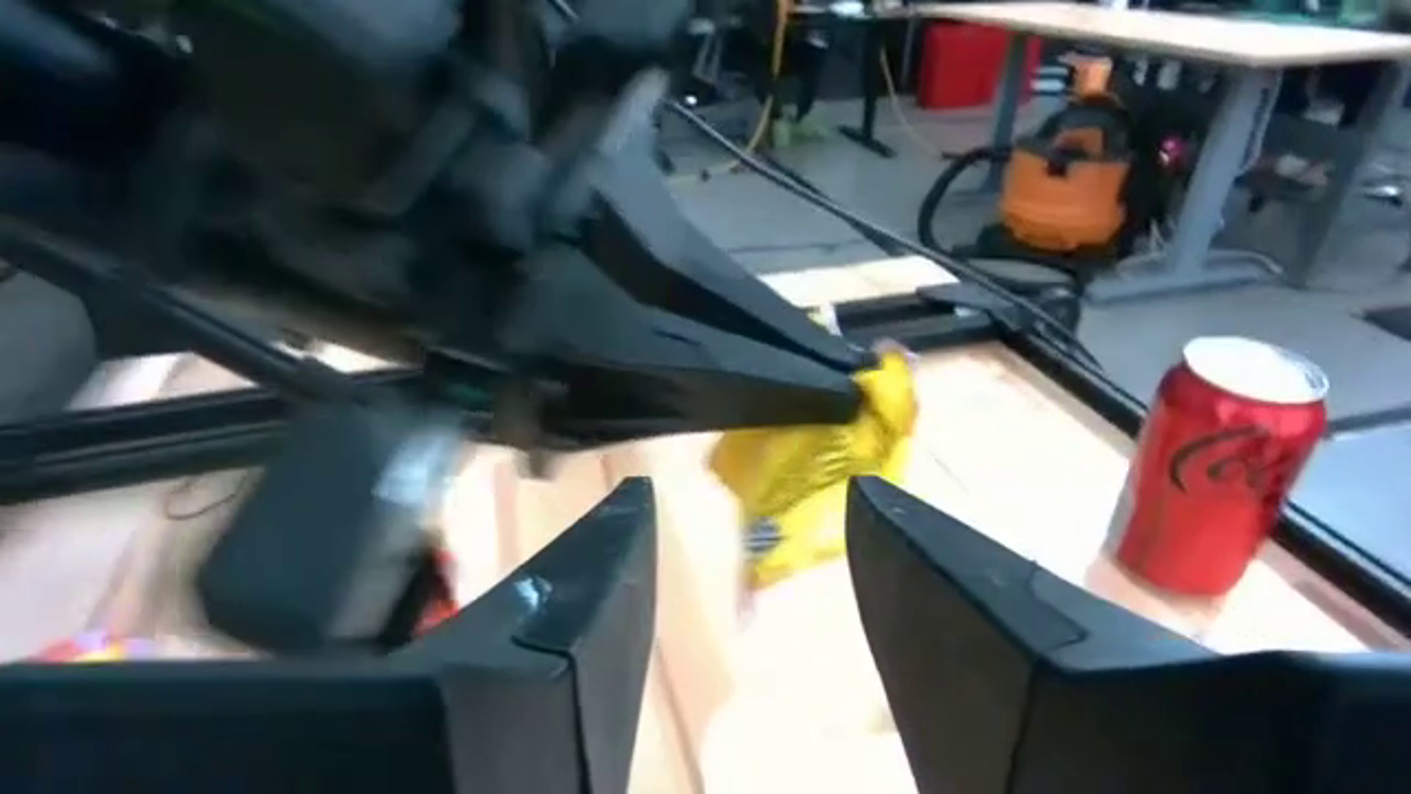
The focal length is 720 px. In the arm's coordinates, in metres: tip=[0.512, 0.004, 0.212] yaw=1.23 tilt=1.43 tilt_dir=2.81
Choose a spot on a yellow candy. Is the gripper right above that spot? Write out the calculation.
Yellow candy: at (821, 459)
Going straight down, the gripper lands: below the picture
Gap right in the picture ≈ 0.016 m
Gap up in the picture ≈ 0.049 m
Picture right, in the arm's axes = (cos(yaw), sin(yaw)) = (cos(1.23), sin(1.23)) = (0.334, 0.942)
Picture up, in the arm's axes = (-sin(yaw), cos(yaw)) = (-0.942, 0.334)
Move = gap right * picture right + gap up * picture up = 0.016 * (0.334, 0.942) + 0.049 * (-0.942, 0.334) = (-0.041, 0.031) m
Target = tip + move = (0.512, 0.004) + (-0.041, 0.031) = (0.471, 0.035) m
Length of the move = sqrt((-0.041)^2 + 0.031^2) = 0.051 m
Lined up (within 0.02 m)? 0.051 >= 0.02, so no
